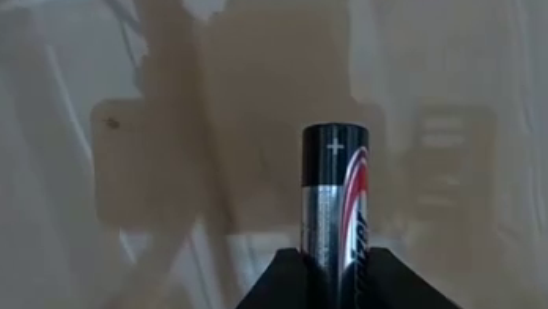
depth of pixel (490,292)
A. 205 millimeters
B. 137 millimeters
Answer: B
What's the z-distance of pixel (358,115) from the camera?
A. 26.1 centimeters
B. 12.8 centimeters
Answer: B
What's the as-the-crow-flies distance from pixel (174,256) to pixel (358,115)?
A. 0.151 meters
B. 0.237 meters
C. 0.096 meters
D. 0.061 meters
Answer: D
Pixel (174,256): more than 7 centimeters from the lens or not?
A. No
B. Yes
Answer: B
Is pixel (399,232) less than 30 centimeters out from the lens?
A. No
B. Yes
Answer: B
